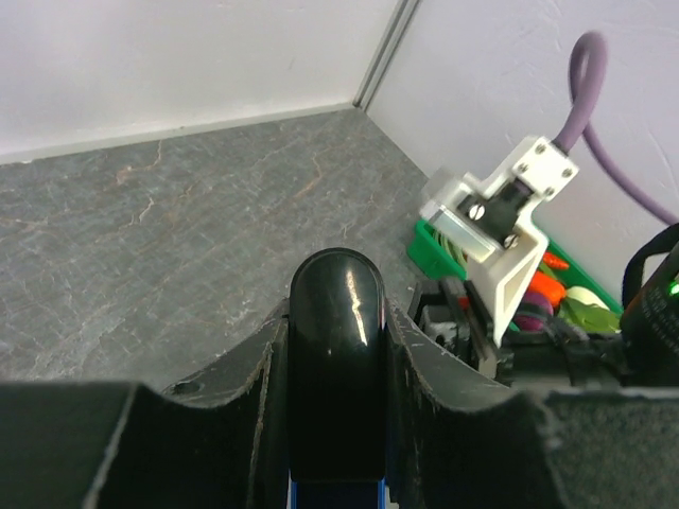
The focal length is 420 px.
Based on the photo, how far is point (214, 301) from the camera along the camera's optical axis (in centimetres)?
47.8

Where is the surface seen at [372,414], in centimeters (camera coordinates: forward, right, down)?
(11.2, 0.7, 4.3)

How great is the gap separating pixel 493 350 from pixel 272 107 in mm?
677

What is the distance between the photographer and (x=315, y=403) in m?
0.11

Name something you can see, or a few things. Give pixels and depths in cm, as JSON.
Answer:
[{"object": "stapler", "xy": [334, 382], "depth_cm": 11.2}]

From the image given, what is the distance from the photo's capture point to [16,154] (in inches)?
19.53

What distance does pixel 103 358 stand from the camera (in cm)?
39.8

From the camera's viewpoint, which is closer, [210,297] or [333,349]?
[333,349]

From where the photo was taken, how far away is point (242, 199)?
0.59m

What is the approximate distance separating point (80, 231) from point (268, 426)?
47.5 cm

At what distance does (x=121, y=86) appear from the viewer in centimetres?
53.7

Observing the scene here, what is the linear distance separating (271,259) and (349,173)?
0.25 m

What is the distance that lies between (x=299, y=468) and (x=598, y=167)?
0.69 meters

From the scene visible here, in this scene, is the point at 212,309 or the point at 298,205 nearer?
the point at 212,309

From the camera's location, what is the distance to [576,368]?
18.5 centimetres

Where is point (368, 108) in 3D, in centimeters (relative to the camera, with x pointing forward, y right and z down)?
(90.2, 5.0, -32.0)

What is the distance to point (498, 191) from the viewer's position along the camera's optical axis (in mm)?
163

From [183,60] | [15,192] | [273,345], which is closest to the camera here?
[273,345]
